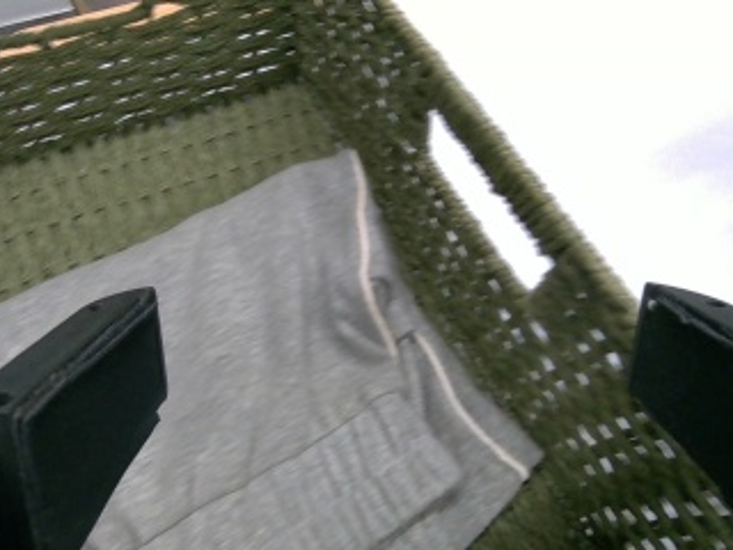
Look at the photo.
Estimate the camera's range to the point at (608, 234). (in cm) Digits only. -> 29.6
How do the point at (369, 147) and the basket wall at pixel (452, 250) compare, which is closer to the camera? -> basket wall at pixel (452, 250)
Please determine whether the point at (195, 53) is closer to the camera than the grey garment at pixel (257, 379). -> no
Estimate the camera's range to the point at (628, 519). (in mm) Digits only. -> 179
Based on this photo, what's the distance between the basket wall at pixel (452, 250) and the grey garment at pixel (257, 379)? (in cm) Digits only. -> 9.9
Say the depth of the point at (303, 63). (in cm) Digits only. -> 31.2
